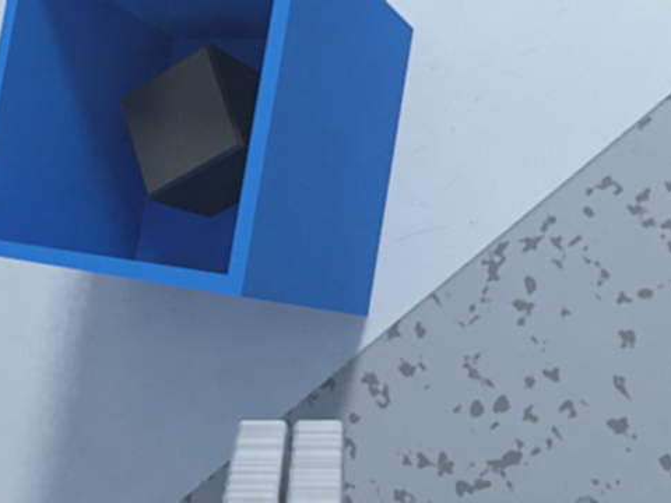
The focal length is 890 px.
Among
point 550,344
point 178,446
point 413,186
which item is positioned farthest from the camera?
point 178,446

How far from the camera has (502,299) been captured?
28.0cm

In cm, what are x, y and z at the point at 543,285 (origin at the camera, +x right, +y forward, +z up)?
(6.4, 27.5, -1.1)

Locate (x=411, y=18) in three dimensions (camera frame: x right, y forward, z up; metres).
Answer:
(0.026, 0.306, 0.080)

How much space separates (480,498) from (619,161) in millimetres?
111

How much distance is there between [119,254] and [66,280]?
3.9cm

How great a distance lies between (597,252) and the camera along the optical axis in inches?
10.60

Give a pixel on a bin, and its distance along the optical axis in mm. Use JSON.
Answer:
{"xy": [295, 166], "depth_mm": 244}

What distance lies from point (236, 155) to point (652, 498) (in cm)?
16.0

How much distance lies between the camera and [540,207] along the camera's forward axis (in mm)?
279

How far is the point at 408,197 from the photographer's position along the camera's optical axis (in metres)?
0.298

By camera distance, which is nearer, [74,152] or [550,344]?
[550,344]

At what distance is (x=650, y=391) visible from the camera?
0.258m

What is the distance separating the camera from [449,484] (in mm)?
280

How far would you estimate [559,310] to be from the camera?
272 millimetres

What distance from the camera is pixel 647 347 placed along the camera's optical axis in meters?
0.260

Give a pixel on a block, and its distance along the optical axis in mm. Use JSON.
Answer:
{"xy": [195, 130], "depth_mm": 287}

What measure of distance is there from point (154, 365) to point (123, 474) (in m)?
0.043
